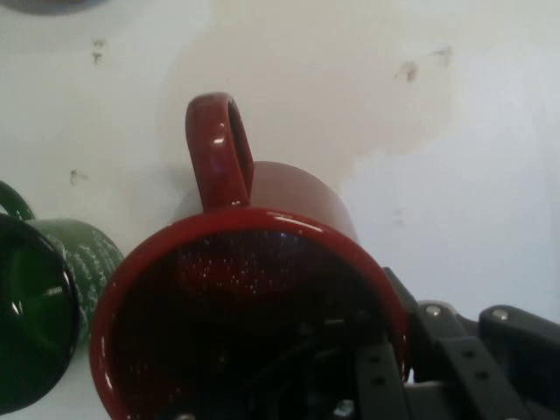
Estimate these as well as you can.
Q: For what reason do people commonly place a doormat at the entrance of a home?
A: People commonly place a doormat there so that dirt and moisture may be wiped from shoes before entering.
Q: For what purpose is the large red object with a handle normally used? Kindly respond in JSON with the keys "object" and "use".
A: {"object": "mug", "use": "holding and drinking beverages"}
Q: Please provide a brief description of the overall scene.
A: A glossy red mug stands on a pale, marked surface, with part of a green mug visible to its left. A black mechanical gripper with metal screws reaches in from the lower right, and the edge of another object is just visible at the upper left.
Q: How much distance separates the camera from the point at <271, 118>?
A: Somewhere near 30.3cm.
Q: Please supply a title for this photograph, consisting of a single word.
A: Mugs
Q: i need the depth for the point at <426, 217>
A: 29.4cm, roughly.
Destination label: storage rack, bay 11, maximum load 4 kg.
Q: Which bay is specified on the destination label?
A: The destination label specifies bay 11.
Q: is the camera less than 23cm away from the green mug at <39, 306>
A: No
